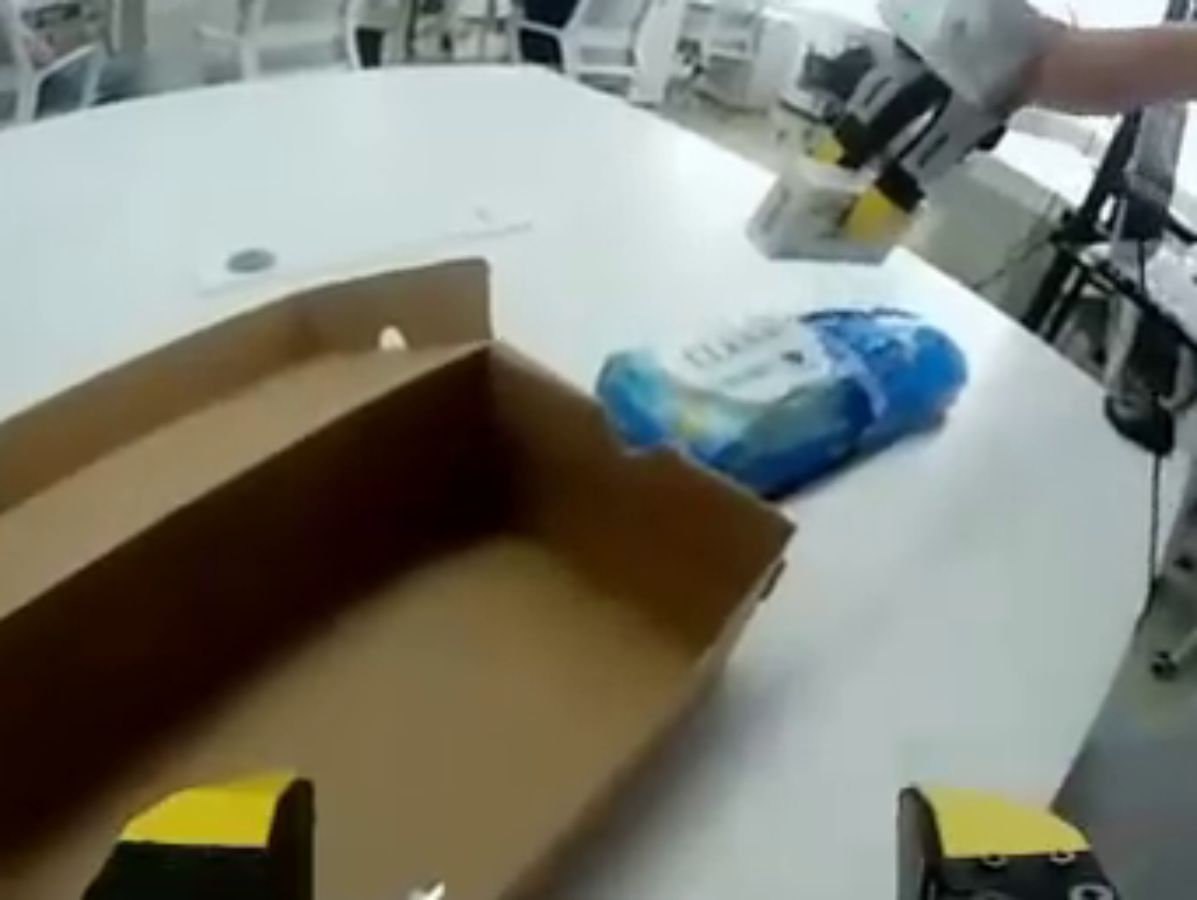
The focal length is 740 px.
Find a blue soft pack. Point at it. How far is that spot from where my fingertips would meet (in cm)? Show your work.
Where the fingertips would meet: pixel (574, 768), depth ≈ 12.4 cm
Blue soft pack: pixel (778, 400), depth ≈ 37.0 cm
Ahead = object depth − fingertip depth = 37.0 − 12.4 = 24.6 cm
Right of the fingertips ≈ 9.9 cm
Down from the fingertips ≈ -9.2 cm
Total distance = √(ahead² + right² + down²) = √(24.6² + 9.9² + (-9.2)²) = 28.1 cm
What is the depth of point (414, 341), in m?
0.350
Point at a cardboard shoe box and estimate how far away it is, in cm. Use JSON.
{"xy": [334, 544], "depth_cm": 28.7}
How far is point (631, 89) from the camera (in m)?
3.019
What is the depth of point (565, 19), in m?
2.568
